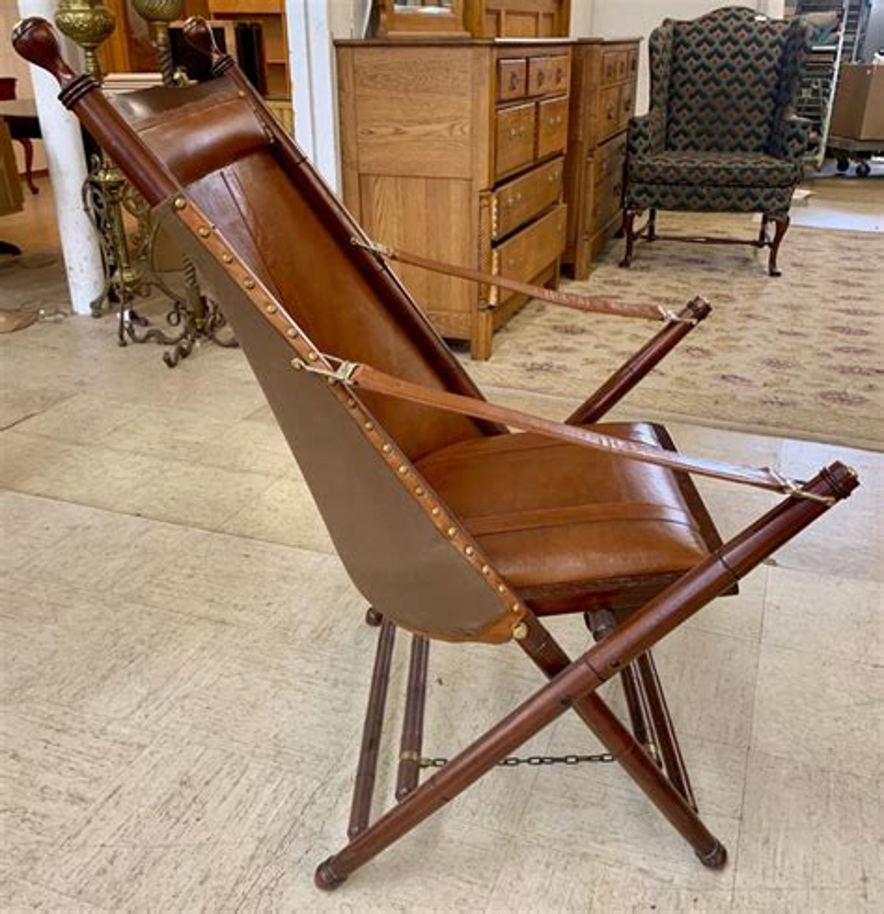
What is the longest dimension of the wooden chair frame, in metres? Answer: It's about 1.2 m long.
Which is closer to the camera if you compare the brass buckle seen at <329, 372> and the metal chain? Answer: Pretty sure it's the brass buckle.
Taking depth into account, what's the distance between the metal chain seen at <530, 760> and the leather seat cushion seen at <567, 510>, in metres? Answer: That's roughly 0.3 m.
